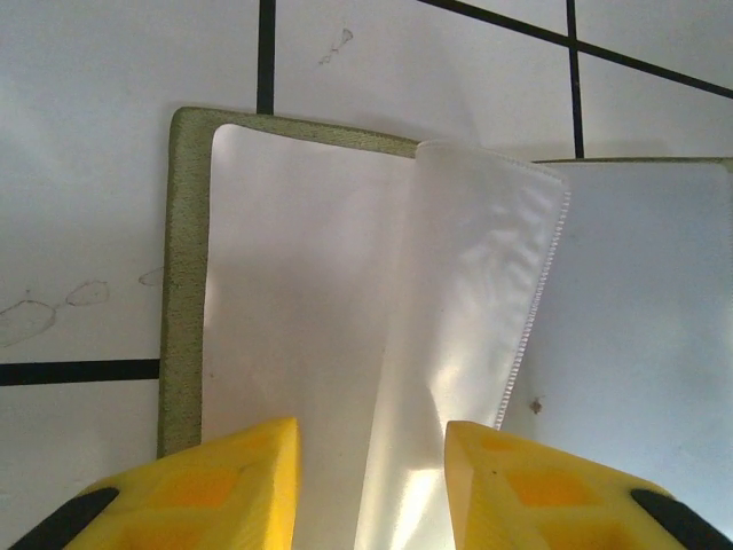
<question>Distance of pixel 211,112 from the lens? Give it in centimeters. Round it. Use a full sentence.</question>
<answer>The camera sees pixel 211,112 at a depth of 10 centimeters.</answer>
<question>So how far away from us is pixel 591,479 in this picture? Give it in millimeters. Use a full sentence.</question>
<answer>From where the picture was taken, pixel 591,479 is about 67 millimeters away.</answer>
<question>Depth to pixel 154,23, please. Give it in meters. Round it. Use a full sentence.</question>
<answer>Measured from the camera, pixel 154,23 is 0.10 meters away.</answer>
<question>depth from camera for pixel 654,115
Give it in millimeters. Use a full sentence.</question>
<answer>Seen from the camera, pixel 654,115 lies at a depth of 160 millimeters.</answer>
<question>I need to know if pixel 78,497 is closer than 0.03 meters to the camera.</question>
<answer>No</answer>
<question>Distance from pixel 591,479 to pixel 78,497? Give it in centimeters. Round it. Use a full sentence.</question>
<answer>The segment joining pixel 78,497 and pixel 591,479 has a length of 7 centimeters.</answer>
